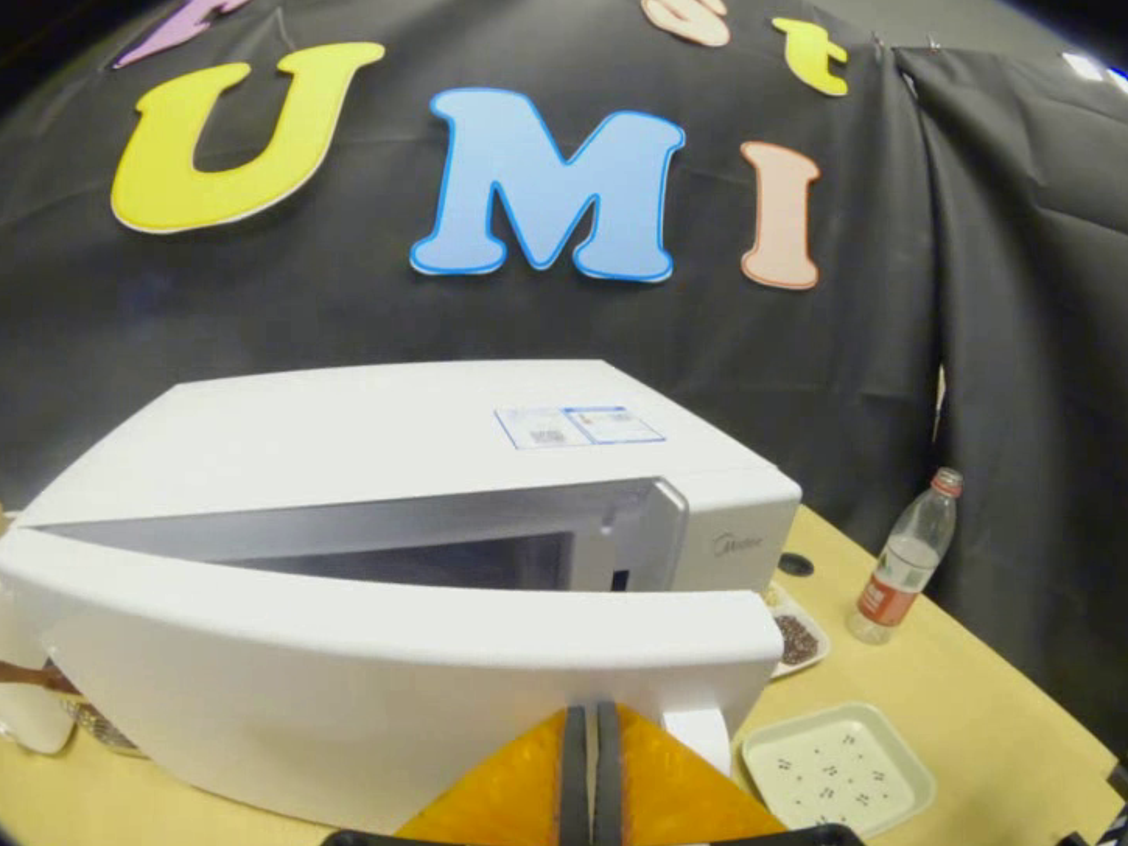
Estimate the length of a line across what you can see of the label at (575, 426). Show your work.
Real size ≈ 9.0 cm
Opposite edges: (503, 429), (646, 424)
Size in the image = sqrt((646 - 503)^2 + (429 - 424)^2) = 143 px
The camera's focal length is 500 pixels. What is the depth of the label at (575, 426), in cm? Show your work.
Distance = focal length * real size / size in the image = 500 * 9.0 / 143 = 31.5 cm
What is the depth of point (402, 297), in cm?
50.8
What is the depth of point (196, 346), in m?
0.410
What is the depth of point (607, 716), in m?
0.124
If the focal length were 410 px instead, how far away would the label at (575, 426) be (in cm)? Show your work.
Distance = focal length * real size / size in the image = 410 * 9.0 / 143 = 25.8 cm
